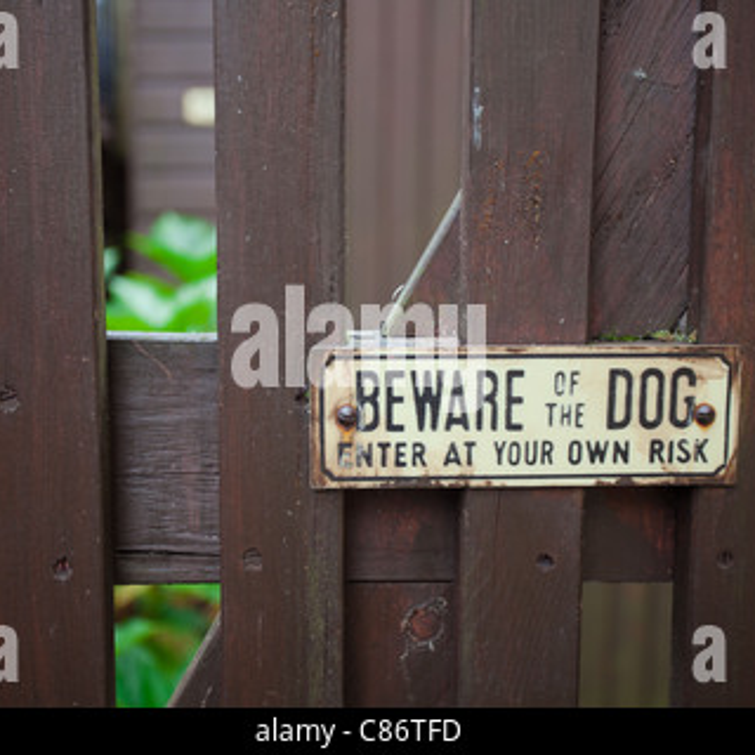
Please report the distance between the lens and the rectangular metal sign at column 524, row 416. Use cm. 59.5
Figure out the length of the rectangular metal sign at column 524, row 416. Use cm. 24.3
